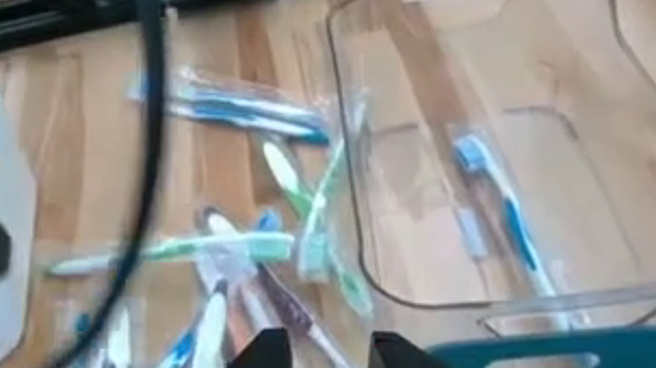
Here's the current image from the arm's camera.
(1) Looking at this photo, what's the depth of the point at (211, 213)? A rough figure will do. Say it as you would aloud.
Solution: forty-eight centimetres
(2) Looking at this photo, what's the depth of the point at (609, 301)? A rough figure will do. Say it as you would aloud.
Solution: thirty-nine centimetres
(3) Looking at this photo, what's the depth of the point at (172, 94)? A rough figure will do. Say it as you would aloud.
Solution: fifty-nine centimetres
